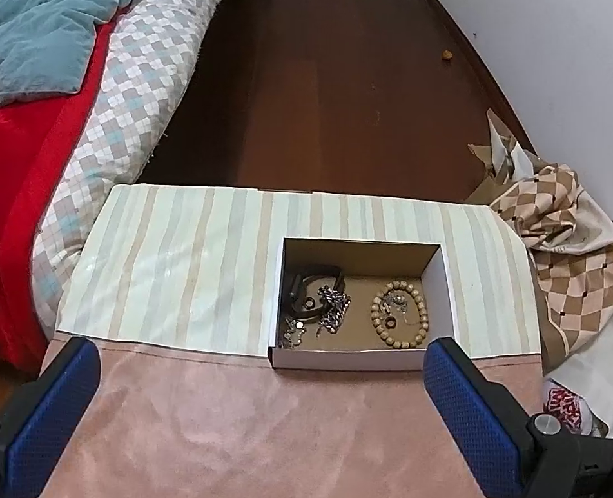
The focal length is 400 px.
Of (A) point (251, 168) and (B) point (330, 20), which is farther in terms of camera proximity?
(B) point (330, 20)

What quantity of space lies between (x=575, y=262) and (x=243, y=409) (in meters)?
0.786

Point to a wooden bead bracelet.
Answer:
[400, 313]

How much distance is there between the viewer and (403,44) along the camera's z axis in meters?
1.627

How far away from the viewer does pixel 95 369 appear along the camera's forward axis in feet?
0.333

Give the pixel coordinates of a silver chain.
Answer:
(336, 306)

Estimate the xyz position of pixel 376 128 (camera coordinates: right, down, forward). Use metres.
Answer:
(0.244, -0.401, 1.277)

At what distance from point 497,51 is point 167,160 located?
52.70 inches

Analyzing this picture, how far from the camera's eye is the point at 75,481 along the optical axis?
0.305 meters

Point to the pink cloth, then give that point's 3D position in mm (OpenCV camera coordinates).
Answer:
(257,464), at (-42, 212, 344)

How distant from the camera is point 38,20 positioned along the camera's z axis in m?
0.552

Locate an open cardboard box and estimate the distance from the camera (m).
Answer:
[448,297], 0.380 m

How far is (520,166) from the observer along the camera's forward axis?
2.987 feet

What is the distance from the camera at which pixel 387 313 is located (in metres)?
0.437

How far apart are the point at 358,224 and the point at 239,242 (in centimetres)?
15.3

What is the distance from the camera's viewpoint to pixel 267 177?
1.126m

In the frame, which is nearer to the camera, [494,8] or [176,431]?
[176,431]

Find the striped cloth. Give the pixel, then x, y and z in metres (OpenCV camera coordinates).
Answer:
(180, 264), at (-0.151, 0.020, 0.456)

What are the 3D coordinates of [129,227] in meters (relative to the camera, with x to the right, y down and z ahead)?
(-0.232, -0.027, 0.480)

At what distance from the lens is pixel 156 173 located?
1103 millimetres

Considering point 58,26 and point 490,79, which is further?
point 490,79

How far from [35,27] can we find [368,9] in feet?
5.845
